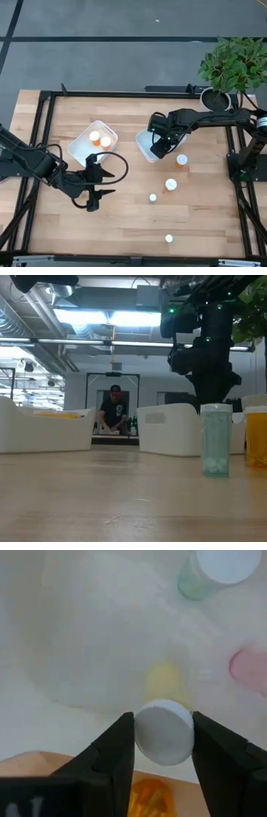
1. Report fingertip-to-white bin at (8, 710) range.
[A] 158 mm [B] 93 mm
B
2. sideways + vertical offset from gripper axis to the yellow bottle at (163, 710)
Left: 2 mm, then up: 13 mm
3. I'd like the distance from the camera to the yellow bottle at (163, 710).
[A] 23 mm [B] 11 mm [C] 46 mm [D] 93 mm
D
